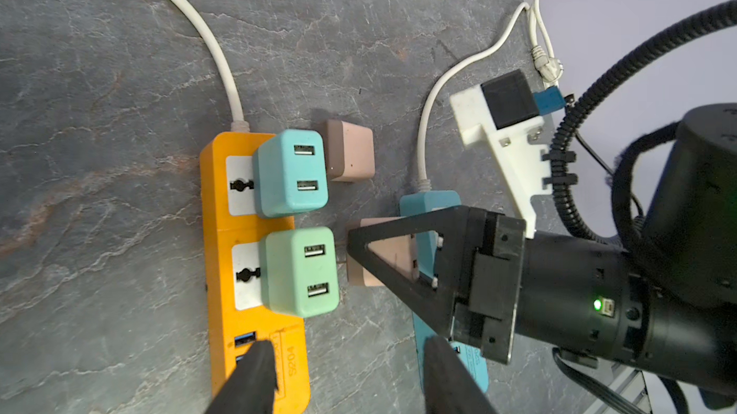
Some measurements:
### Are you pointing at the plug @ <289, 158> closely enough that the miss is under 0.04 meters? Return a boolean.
true

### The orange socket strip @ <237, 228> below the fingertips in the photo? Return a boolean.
False.

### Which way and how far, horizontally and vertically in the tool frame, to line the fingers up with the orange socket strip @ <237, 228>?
Move 2.4 inches left and 1.6 inches down.

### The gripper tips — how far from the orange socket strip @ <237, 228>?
About 5.1 inches straight-line.

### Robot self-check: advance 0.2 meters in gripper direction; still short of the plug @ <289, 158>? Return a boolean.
false

